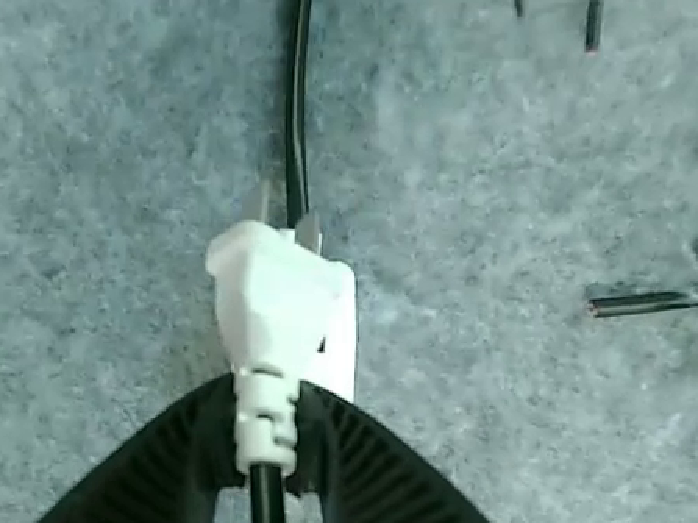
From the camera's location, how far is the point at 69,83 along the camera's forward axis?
168 millimetres

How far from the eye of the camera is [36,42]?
166 mm

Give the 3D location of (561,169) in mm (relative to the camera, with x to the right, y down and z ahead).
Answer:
(56, -24, 188)

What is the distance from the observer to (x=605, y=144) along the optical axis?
0.189 metres

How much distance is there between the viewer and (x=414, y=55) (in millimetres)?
180

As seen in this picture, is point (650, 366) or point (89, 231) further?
point (650, 366)

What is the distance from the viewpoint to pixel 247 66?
17.4 cm

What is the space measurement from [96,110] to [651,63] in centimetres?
14.3

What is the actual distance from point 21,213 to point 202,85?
0.176 feet

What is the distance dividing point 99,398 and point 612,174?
14.5cm

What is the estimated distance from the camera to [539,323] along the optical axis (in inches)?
7.48

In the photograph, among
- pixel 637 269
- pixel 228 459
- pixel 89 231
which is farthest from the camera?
pixel 637 269

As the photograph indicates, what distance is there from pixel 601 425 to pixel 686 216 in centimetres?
6.1

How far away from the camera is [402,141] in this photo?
0.181 metres

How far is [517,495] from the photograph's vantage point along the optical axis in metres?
0.192

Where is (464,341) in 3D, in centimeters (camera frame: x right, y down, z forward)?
(3.1, 2.1, 18.7)

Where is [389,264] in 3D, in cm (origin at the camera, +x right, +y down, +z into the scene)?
(1.1, 0.1, 18.3)

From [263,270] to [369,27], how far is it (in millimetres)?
81

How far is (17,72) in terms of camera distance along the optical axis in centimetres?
16.6

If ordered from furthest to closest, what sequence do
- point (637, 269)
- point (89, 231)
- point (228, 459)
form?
point (637, 269)
point (89, 231)
point (228, 459)

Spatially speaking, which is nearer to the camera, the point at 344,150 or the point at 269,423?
the point at 269,423

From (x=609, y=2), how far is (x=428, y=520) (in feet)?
0.489
